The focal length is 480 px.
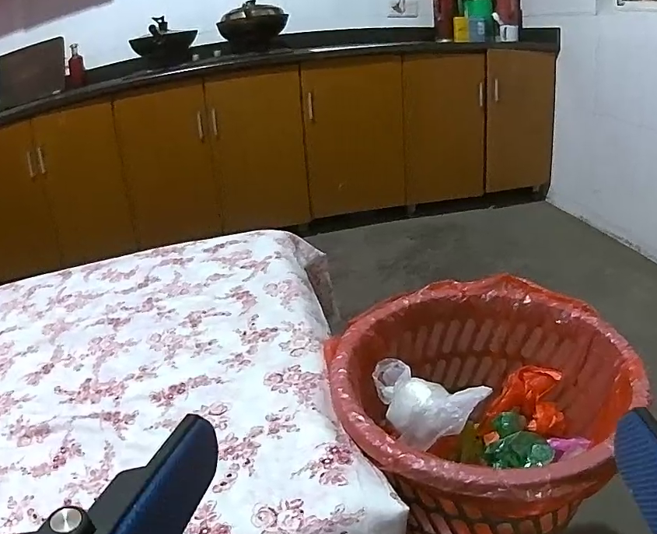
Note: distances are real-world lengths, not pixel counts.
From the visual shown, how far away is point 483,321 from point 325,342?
0.604 feet

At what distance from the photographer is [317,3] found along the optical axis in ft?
7.089

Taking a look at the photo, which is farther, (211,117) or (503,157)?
(503,157)

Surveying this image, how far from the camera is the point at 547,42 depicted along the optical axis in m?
1.893

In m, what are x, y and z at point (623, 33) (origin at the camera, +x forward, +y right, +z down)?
(1.441, 1.095, -0.930)

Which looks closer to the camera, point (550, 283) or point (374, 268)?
point (550, 283)

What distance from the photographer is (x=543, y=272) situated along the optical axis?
61.52 inches

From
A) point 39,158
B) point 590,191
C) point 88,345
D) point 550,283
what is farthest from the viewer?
point 590,191

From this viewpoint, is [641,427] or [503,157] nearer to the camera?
[641,427]

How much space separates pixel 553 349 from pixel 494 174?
1785mm

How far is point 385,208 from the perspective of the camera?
2.090 metres

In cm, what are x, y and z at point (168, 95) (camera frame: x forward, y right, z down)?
(171.6, -64.4, -65.6)

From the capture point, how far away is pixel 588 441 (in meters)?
0.412

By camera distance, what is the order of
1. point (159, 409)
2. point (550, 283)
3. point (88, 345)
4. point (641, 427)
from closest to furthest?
point (641, 427), point (159, 409), point (88, 345), point (550, 283)

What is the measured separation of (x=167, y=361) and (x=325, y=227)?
1.694 metres

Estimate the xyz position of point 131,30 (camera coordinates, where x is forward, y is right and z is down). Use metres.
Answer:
(2.042, -1.028, -1.151)

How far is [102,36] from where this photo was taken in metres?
2.018

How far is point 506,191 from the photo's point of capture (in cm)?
224.2

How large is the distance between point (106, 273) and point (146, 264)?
6.7cm

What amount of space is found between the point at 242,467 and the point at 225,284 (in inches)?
12.04

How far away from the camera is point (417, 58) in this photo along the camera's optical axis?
5.981 feet

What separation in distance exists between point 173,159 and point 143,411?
1600 millimetres

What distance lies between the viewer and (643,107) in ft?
4.717
